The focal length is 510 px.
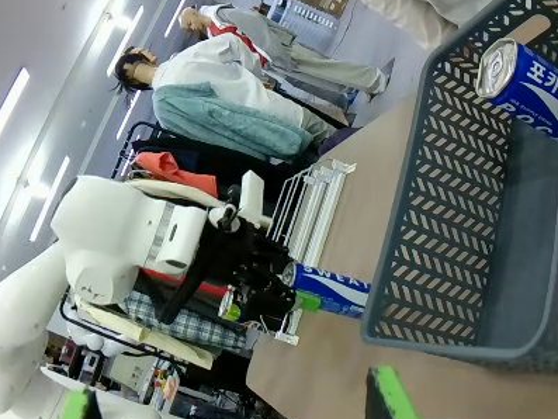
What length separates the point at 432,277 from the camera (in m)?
0.49

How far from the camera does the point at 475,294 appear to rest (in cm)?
51.5

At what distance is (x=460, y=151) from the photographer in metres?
0.53

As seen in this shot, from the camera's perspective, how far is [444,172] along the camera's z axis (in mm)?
518
